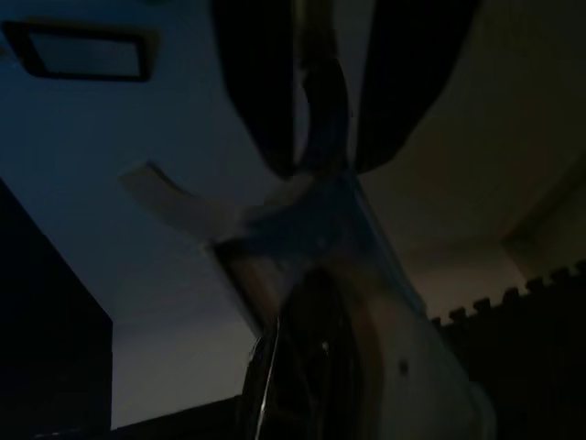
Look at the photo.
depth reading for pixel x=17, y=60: 330 mm
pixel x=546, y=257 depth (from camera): 813 mm
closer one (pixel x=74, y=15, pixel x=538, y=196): Pixel x=74, y=15
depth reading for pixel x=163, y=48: 349 mm
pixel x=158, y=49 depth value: 349 mm
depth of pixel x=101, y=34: 325 mm
